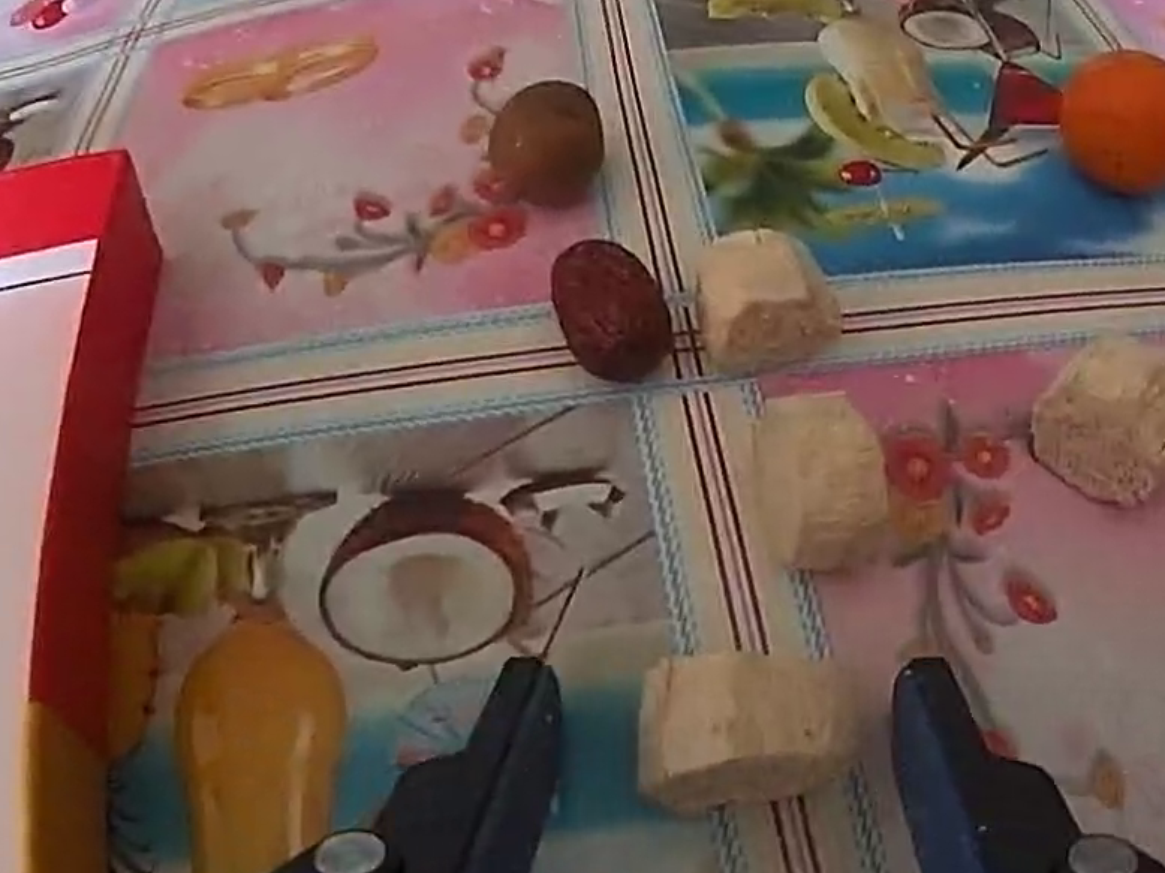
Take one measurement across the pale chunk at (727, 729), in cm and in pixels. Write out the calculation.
Actual span ≈ 2.7 cm
Endpoints: (638, 738), (856, 717)
Apparent span = sqrt((856 - 638)^2 + (738 - 717)^2) = 219 px
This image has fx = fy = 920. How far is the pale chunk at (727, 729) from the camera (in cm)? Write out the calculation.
Distance = focal length * actual span / apparent span = 920 * 2.7 / 219 = 11.3 cm
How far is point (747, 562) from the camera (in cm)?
14.0
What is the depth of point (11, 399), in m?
0.140
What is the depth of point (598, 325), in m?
0.148
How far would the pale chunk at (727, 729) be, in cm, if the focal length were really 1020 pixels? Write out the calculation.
Distance = focal length * actual span / apparent span = 1020 * 2.7 / 219 = 12.6 cm
